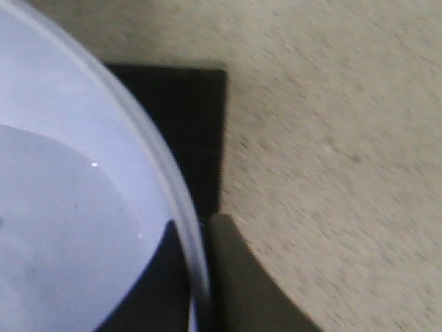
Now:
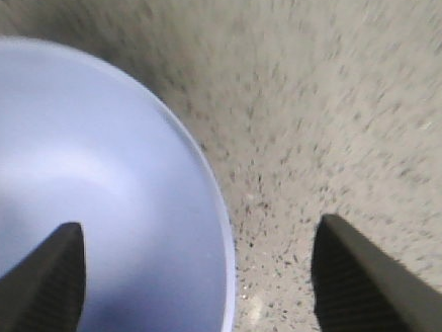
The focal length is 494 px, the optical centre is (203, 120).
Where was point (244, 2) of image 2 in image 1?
out of view
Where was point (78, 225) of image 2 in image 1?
on the gripper
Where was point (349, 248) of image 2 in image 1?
on the gripper
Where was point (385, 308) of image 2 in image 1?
on the gripper
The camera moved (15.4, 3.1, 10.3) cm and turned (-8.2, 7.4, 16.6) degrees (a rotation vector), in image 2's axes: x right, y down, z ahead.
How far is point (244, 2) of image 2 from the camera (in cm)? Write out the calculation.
Same point in image 1: out of view, so can't triangulate
Estimated depth ~ 23.9 cm
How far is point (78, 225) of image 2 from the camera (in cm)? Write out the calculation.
Same point in image 1: it moves with the camera, so can't triangulate
Estimated depth ~ 11.0 cm
